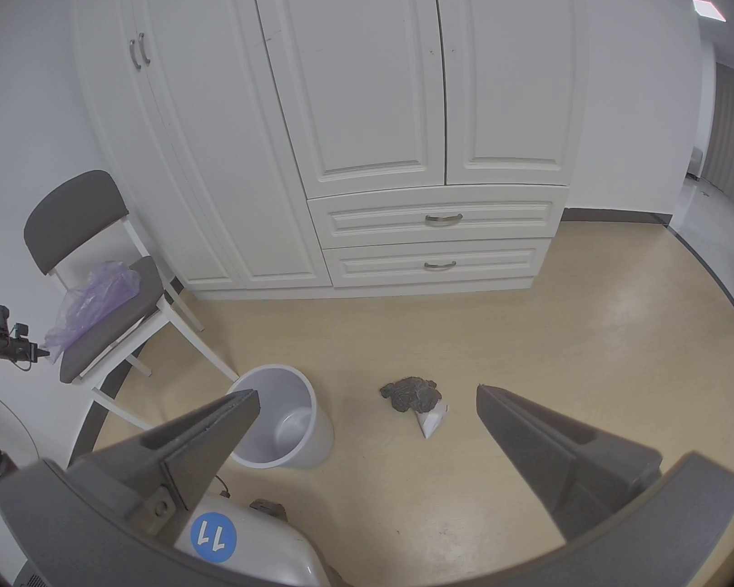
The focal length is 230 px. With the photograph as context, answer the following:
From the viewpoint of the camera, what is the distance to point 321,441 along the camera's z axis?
47.1cm

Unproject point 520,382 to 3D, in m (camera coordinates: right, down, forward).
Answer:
(0.460, 0.274, 0.616)

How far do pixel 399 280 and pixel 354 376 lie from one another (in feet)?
1.222

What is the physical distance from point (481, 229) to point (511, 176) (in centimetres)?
17.9

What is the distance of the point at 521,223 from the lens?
2.075ft

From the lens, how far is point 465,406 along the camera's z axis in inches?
23.78

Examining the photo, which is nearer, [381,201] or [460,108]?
[460,108]

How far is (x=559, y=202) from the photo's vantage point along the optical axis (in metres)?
0.563

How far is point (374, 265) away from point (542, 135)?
25.44 inches

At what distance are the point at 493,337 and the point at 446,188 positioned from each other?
0.511 meters

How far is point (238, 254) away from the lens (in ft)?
2.691

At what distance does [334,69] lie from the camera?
0.391 meters

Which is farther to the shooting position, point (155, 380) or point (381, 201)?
point (155, 380)

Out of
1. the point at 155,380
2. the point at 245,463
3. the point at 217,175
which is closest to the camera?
the point at 245,463

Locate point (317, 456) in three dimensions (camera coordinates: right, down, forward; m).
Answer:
(-0.114, 0.384, 0.488)

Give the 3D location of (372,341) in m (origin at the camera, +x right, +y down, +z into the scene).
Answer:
(0.020, 0.165, 0.808)

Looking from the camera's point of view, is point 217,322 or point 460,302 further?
point 217,322

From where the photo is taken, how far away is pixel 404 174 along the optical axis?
572mm

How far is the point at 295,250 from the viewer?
0.789 metres

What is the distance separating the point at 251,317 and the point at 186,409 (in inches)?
17.99

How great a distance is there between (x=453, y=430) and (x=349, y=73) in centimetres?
91.9

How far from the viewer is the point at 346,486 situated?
19.72 inches

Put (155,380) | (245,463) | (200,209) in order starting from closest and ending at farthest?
(245,463), (200,209), (155,380)
